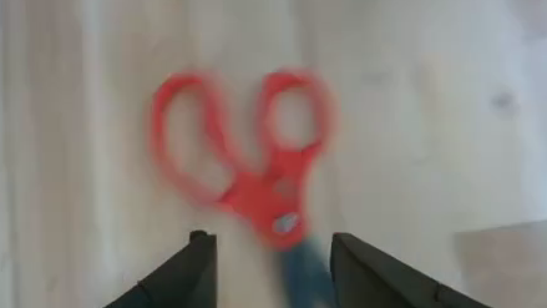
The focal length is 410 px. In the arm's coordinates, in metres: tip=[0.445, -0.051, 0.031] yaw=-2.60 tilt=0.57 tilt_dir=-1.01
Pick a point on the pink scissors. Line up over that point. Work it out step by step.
Pink scissors: pixel (262, 196)
Where the gripper would land: (274, 257)
Gap right in the picture ≈ -0.005 m
Gap up in the picture ≈ 0.023 m
Picture right, in the arm's axes = (cos(yaw), sin(yaw)) = (cos(-2.60), sin(-2.60)) = (-0.857, -0.516)
Picture up, in the arm's axes = (-sin(yaw), cos(yaw)) = (0.516, -0.857)
Move = gap right × picture right + gap up × picture up = -0.005 × (-0.857, -0.516) + 0.023 × (0.516, -0.857) = (0.016, -0.017) m
Goal = tip + move = (0.445, -0.051) + (0.016, -0.017) = (0.461, -0.068) m
Length of the move = √(0.016² + (-0.017)²) = 0.023 m
Lined up before the move (within 0.02 m)? 0.023 ≥ 0.02, so no
